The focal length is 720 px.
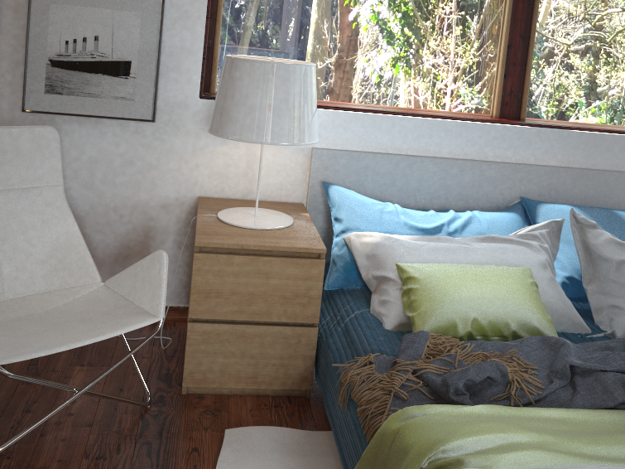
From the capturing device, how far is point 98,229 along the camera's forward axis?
116 inches

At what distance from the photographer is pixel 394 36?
3015 mm

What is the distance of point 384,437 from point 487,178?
157cm

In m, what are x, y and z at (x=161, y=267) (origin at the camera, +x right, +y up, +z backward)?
(-0.47, -0.10, -2.31)

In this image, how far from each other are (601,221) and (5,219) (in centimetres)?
226

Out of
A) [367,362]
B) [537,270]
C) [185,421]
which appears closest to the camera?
[367,362]

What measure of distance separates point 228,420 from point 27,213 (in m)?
0.94

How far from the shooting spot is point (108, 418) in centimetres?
233

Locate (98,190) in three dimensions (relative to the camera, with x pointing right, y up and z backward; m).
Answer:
(-0.85, 0.17, -2.89)

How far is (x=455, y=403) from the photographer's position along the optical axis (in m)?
1.91

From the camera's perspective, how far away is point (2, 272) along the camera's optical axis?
2374mm

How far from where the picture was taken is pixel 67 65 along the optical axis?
270 cm

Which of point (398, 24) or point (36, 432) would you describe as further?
point (398, 24)

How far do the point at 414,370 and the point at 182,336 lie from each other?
45.7 inches

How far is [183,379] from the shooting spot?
2.47 meters

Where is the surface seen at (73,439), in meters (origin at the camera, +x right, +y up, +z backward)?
(-0.68, -0.57, -2.20)

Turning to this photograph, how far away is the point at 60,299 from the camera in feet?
7.92

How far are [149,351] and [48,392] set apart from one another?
42cm

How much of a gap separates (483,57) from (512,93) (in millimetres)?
208

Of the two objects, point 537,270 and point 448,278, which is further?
point 537,270

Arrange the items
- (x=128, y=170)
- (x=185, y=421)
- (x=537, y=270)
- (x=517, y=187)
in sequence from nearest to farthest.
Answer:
1. (x=185, y=421)
2. (x=537, y=270)
3. (x=128, y=170)
4. (x=517, y=187)

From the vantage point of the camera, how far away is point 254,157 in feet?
9.64
